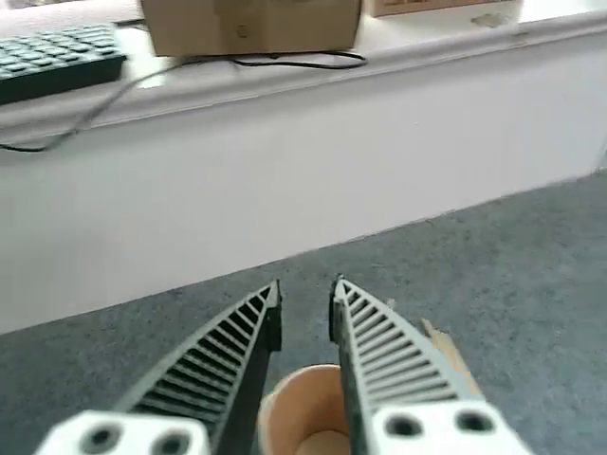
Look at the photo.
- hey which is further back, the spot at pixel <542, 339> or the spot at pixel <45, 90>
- The spot at pixel <542, 339>.
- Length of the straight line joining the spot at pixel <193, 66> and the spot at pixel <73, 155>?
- About 139 mm.
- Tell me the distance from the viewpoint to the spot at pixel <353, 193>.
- About 542 mm.
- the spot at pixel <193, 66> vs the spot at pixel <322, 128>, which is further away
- The spot at pixel <322, 128>.
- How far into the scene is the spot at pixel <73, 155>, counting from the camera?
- About 402 mm.
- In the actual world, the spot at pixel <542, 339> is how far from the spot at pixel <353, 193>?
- About 266 mm.
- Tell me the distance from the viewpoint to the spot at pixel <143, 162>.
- About 428 mm.
